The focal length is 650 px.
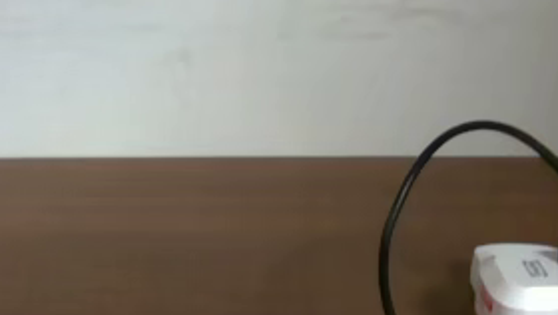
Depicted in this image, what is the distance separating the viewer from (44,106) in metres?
0.616

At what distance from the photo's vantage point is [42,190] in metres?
0.567

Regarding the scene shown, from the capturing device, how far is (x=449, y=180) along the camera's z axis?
1.937 ft

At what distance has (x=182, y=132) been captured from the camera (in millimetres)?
628

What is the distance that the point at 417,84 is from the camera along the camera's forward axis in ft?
2.008

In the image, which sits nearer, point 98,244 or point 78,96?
point 98,244

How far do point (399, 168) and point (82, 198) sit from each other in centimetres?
28.9

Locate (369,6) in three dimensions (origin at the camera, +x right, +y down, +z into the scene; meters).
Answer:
(0.075, -0.128, 0.585)

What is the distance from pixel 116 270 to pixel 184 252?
5.3cm

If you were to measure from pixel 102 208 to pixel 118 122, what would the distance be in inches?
4.49

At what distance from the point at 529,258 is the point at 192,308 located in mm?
201

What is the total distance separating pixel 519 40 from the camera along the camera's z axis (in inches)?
23.54

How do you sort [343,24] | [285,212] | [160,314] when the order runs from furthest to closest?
[343,24] > [285,212] > [160,314]

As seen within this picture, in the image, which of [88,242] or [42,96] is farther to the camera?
[42,96]

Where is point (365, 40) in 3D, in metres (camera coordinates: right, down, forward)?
(0.074, -0.101, 0.596)

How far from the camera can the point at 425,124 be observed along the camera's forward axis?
62.6 cm

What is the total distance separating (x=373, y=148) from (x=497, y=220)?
0.151 m

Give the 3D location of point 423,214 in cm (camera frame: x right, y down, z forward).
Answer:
(11.4, 4.7, 53.1)

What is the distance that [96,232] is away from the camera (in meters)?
0.499

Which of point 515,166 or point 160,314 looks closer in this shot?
point 160,314

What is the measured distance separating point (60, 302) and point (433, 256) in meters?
0.263

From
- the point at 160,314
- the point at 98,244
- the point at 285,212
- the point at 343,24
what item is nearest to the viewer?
the point at 160,314

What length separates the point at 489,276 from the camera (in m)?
0.354
